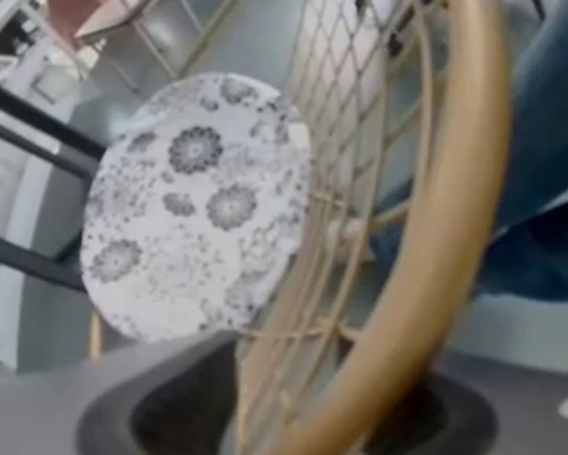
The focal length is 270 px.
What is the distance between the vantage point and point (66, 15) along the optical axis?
1276 millimetres

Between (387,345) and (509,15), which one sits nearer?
(387,345)

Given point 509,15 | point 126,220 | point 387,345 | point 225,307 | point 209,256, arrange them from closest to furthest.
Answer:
point 387,345 → point 225,307 → point 209,256 → point 126,220 → point 509,15

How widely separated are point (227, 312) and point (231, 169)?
194 millimetres

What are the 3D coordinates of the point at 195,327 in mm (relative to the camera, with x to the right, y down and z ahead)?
(-96, 110, 285)

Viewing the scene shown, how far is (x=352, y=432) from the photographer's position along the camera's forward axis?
85 mm

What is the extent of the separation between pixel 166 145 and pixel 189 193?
103 millimetres

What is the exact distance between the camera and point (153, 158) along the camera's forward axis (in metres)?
0.416

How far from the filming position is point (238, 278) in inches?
12.02

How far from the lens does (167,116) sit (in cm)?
41.1

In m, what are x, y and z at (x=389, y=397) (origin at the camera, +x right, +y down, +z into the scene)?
(0.035, 0.058, 0.082)

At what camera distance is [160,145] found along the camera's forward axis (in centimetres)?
41.5

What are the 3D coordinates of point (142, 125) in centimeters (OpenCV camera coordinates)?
(-24.8, -17.3, 42.3)

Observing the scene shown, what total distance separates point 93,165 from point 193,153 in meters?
1.094

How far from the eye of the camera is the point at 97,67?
1.445m

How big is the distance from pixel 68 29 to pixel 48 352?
211.6cm

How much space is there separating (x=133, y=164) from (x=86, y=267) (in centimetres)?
18.5

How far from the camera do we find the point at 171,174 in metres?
0.402

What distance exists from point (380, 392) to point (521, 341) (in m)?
0.844

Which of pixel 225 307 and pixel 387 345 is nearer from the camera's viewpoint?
pixel 387 345

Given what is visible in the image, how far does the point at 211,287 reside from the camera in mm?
312

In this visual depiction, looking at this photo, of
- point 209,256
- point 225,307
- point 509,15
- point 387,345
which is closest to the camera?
point 387,345

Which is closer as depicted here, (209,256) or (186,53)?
(209,256)
